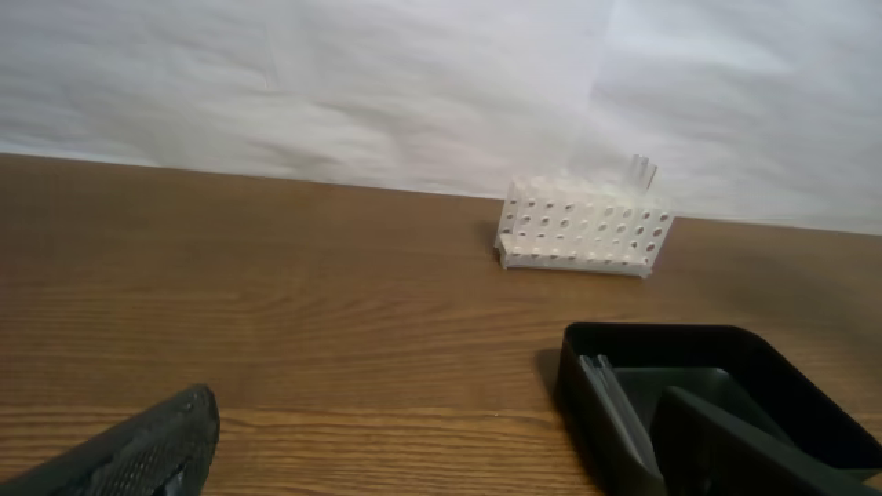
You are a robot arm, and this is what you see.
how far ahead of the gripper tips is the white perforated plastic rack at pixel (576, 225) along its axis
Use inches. 15.2
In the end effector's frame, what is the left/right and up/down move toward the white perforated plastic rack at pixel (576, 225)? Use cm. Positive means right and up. (+13.4, -12.1)
